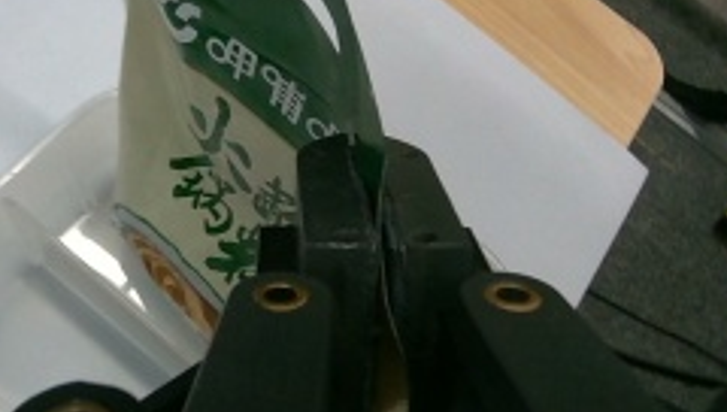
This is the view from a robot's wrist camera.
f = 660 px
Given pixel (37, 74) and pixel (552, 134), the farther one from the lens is pixel (552, 134).
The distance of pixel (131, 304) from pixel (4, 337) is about 4.3 cm.
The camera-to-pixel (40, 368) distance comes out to 21.8 cm.
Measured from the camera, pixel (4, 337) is 21.7 cm away.
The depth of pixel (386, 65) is 29.8 cm.
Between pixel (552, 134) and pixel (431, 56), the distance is 6.7 cm.
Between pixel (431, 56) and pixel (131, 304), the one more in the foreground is pixel (131, 304).
